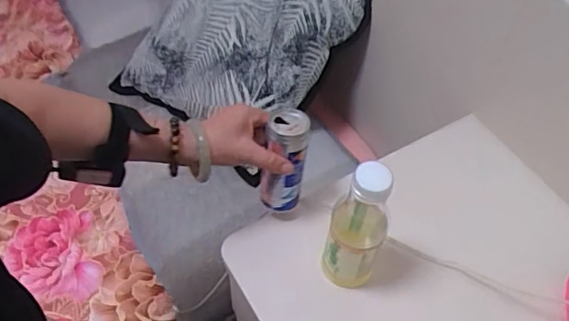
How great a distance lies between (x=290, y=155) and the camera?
627 mm

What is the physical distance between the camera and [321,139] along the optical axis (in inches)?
42.22

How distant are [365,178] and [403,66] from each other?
586 mm

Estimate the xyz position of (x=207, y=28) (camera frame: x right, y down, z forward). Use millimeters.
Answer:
(-148, -254, 1022)

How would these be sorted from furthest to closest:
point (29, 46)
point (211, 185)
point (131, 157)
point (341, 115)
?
point (29, 46) > point (341, 115) > point (211, 185) > point (131, 157)

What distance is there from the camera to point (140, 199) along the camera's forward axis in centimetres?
103.4

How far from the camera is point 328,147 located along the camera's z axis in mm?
1075

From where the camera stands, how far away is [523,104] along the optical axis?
98.4cm

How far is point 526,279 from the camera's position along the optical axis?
2.598 feet

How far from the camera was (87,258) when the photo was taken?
1.005 meters

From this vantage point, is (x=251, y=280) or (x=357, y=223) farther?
(x=251, y=280)

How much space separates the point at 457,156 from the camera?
0.814 metres

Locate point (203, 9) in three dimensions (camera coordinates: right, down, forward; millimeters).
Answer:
(-163, -301, 1064)

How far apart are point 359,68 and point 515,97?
29.9 centimetres

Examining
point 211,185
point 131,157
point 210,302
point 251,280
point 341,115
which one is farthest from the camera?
point 341,115

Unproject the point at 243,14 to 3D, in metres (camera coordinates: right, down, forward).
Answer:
(-0.078, -0.277, 1.008)

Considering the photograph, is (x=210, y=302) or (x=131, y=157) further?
(x=210, y=302)

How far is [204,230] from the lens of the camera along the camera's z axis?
0.915 m

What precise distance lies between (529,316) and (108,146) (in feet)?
1.702

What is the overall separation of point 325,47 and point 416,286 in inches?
19.79

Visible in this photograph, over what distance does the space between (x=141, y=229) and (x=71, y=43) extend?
2.067ft

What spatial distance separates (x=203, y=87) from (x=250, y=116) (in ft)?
1.286

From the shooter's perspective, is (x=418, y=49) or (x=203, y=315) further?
(x=418, y=49)
